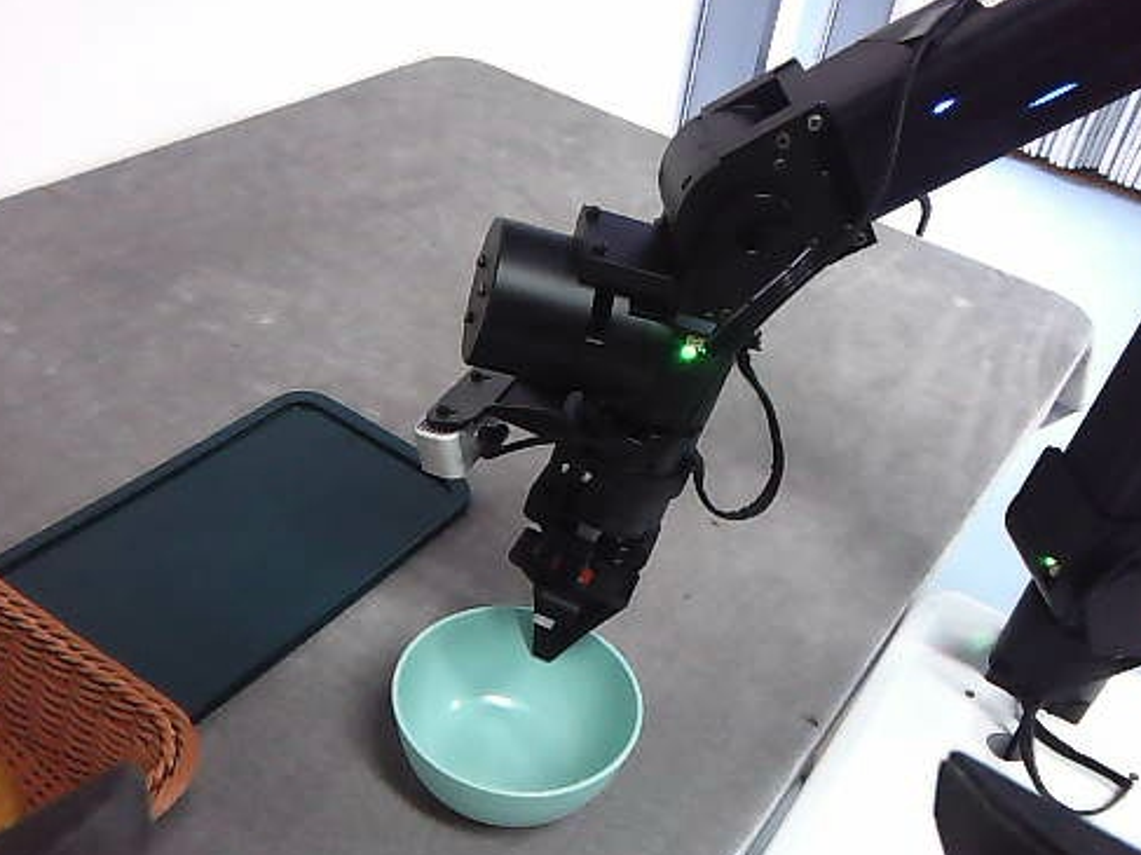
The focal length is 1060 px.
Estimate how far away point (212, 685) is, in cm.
55.6
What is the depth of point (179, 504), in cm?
65.2
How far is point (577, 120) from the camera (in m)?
1.17
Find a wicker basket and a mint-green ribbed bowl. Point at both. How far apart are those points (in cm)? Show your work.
Wicker basket: pixel (10, 678), depth ~ 50.5 cm
Mint-green ribbed bowl: pixel (516, 736), depth ~ 54.6 cm
Offset in the image plane ~ 24.0 cm
Depth offset = 54.6 - 50.5 = 4.1 cm
Distance = sqrt(offset in the image plane**2 + depth offset**2) = sqrt(24.0**2 + 4.1**2) = 24.3 cm
